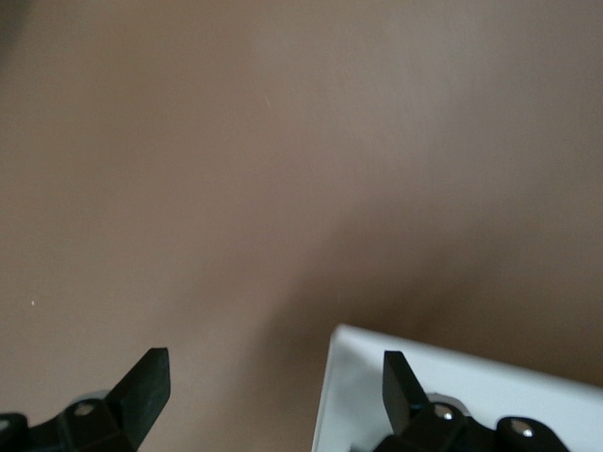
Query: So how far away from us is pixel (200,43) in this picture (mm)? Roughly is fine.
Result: 297 millimeters
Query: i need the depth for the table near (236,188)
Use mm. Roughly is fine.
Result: 303 millimeters
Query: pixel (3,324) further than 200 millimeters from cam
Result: yes
